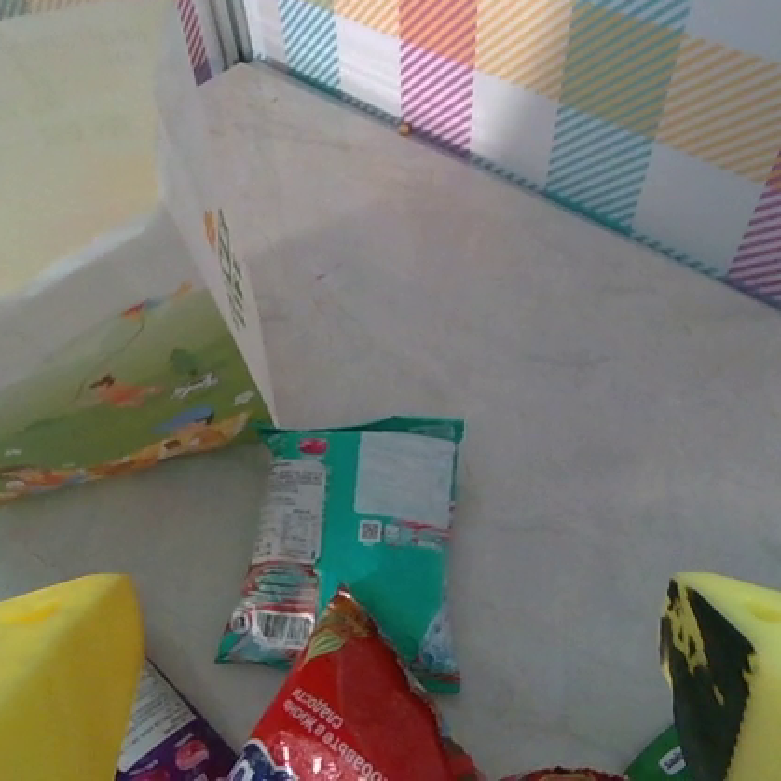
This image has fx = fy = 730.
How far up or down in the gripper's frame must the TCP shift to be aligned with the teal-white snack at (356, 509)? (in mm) It's 200 mm down in the gripper's frame.
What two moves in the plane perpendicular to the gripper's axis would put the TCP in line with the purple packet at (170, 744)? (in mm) It's 108 mm left and 263 mm down.
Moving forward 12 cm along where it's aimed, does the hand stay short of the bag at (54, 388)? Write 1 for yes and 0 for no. 1
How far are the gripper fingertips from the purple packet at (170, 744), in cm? Estimated at 33 cm.
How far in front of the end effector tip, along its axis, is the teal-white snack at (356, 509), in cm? Around 26 cm forward.
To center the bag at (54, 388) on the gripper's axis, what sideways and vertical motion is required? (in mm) Shift 155 mm left and 96 mm down.
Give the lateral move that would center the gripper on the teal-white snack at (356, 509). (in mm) I'd say 21 mm left.
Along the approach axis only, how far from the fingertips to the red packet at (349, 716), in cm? About 13 cm.
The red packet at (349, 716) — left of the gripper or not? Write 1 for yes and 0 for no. 1
